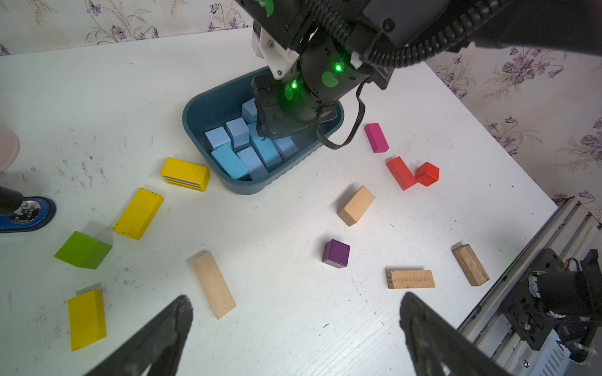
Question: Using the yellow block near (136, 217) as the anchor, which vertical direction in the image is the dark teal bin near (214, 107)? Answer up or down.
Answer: up

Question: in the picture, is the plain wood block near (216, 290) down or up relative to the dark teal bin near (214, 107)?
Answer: down

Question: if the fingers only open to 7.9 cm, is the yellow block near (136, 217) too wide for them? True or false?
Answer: False.

